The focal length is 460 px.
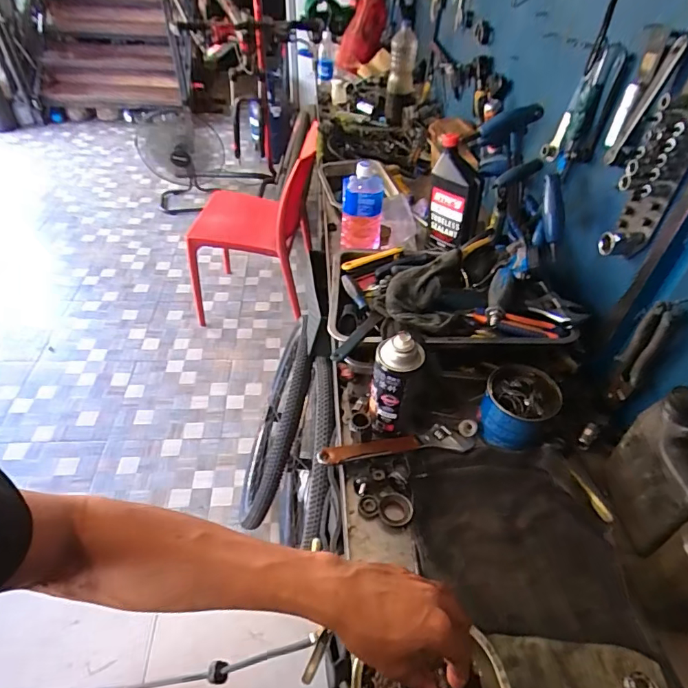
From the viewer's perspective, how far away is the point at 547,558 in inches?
22.84

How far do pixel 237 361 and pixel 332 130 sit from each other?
1003 millimetres

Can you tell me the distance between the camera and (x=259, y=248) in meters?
1.92

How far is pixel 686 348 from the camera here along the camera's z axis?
589mm

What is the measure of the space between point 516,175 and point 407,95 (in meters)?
0.92

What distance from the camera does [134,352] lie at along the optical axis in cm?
200.0

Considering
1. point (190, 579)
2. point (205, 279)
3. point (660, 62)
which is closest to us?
point (190, 579)

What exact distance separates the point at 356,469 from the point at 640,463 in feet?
1.17

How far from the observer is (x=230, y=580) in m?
0.37

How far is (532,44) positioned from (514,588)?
3.322ft

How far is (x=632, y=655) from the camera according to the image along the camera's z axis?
0.50 meters

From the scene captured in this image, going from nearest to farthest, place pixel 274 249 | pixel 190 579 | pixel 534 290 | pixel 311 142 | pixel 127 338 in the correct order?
pixel 190 579 < pixel 534 290 < pixel 311 142 < pixel 274 249 < pixel 127 338

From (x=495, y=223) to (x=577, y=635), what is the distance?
2.634 ft

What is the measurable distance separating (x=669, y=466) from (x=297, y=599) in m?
0.44

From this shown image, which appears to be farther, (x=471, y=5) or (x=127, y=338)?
(x=127, y=338)

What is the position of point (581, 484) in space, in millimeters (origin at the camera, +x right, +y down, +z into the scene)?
(324, 192, 631)

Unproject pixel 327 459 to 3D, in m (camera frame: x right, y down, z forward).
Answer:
(-0.023, 0.160, 0.637)

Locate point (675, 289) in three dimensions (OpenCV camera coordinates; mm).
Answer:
(421, -69, 588)

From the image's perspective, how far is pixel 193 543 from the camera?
1.247 ft

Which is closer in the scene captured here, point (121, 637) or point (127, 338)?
point (121, 637)

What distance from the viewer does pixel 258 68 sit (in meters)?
2.03

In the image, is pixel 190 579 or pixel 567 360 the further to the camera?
pixel 567 360

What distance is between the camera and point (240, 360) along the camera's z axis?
2007mm
